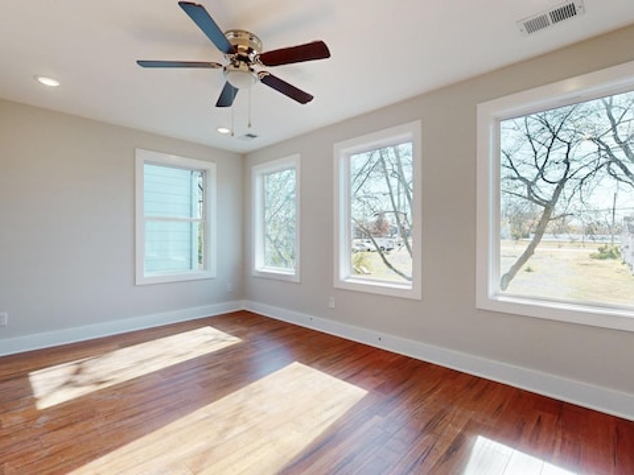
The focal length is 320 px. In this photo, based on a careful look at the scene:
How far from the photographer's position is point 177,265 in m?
4.68

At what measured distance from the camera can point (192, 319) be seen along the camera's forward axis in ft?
15.0

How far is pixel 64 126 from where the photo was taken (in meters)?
3.56

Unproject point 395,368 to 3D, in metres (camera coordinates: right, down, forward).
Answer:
(0.72, 1.20, 2.94)

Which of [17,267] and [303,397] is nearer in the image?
[303,397]

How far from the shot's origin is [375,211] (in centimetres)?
369

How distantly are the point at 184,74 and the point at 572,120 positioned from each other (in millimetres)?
3119

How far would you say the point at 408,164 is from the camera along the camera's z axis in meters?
3.40

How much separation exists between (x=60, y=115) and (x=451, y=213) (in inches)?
168

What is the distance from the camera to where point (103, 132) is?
3.83 meters

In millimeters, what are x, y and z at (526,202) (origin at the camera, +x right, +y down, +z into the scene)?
(1731, -289, 2681)

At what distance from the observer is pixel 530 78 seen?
255 centimetres

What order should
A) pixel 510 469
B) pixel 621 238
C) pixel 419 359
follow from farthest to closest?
pixel 419 359 > pixel 621 238 > pixel 510 469

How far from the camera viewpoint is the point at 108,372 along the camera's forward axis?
9.26 ft

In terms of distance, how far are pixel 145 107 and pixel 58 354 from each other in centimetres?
270

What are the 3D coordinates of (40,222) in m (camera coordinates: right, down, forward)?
(-2.98, -0.16, 3.42)

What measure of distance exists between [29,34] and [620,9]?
3865 millimetres

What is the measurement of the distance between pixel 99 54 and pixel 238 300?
3719 mm

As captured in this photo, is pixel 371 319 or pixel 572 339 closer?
pixel 572 339

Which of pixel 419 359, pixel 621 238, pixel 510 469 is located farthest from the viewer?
pixel 419 359

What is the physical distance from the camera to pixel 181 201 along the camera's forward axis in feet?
15.4

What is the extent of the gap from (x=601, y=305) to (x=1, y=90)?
544 centimetres

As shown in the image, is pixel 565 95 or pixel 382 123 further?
pixel 382 123
